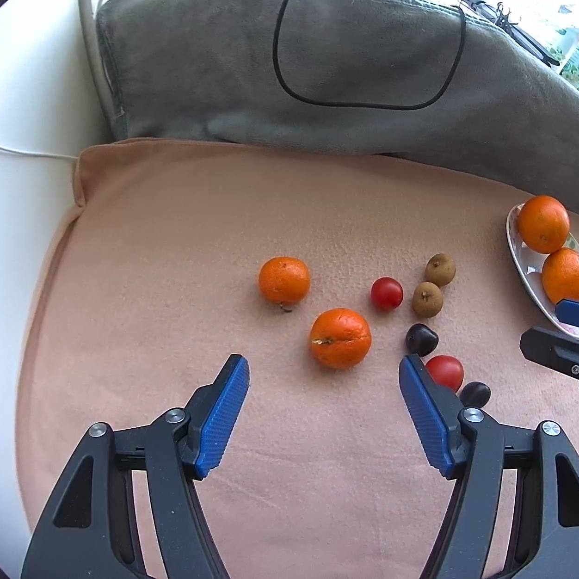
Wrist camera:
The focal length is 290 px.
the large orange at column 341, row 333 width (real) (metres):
0.038
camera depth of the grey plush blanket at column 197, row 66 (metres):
0.183
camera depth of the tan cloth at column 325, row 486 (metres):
0.150
